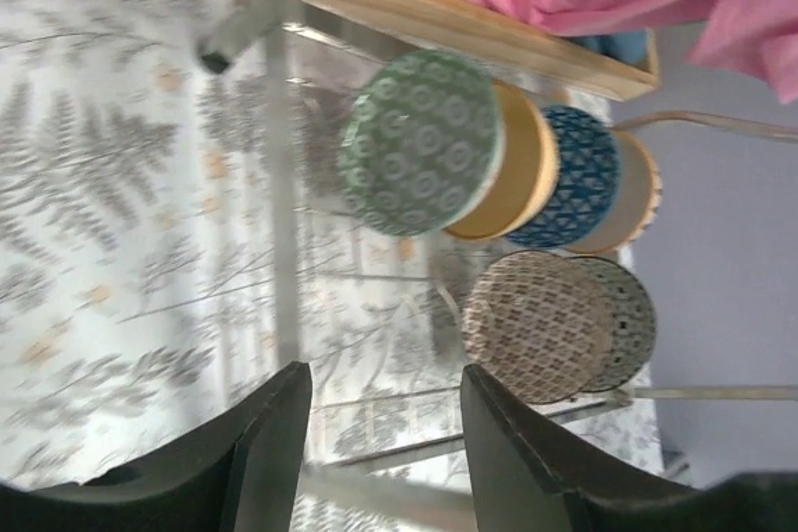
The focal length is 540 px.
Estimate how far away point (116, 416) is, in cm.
30.0
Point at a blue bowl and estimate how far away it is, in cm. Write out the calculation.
Position in the image: (582, 198)
Edges: (552, 247), (590, 114)
Size in pixels = sqrt((590 - 552)^2 + (247 - 114)^2) = 138 px
Actual size ≈ 10.8 cm
Distance = focal length * actual size / size in pixels = 540 * 10.8 / 138 = 42.3 cm
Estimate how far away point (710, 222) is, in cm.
70.9
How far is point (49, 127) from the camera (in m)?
0.291
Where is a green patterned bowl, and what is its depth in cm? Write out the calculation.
Position in the image: (422, 150)
Edges: (386, 233), (459, 57)
Size in pixels = sqrt((459 - 386)^2 + (233 - 57)^2) = 191 px
Actual size ≈ 11.7 cm
Distance = focal length * actual size / size in pixels = 540 * 11.7 / 191 = 33.1 cm
